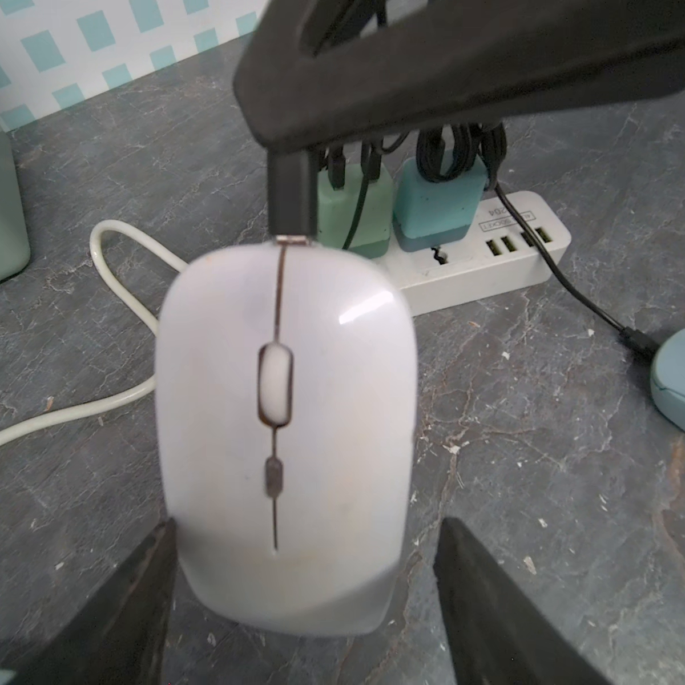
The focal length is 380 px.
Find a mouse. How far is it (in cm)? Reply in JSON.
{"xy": [285, 353], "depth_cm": 7.4}
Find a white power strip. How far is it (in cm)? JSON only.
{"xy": [490, 265], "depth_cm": 22.0}
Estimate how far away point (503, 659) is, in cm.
6.5
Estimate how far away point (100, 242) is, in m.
0.30
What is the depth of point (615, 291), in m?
0.24
